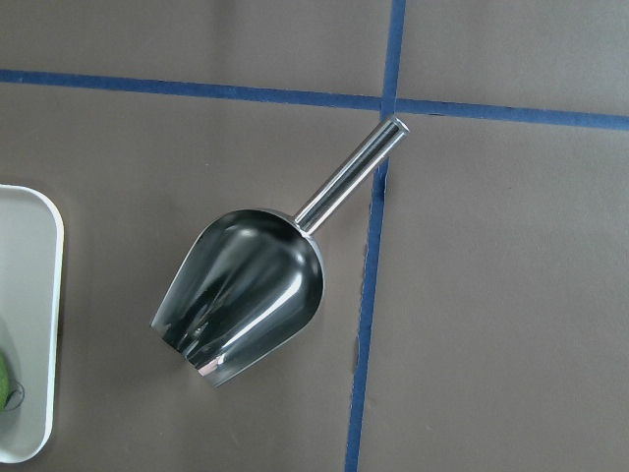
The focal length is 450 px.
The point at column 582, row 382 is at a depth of 13.6 inches.
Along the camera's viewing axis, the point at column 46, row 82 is 14.0 inches out.
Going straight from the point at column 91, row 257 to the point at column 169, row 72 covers 6.2 inches.
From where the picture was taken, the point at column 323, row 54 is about 13.4 inches away.
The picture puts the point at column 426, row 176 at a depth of 13.5 inches.
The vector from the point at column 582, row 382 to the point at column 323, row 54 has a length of 12.4 inches.
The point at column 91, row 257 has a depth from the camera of 14.3 inches.
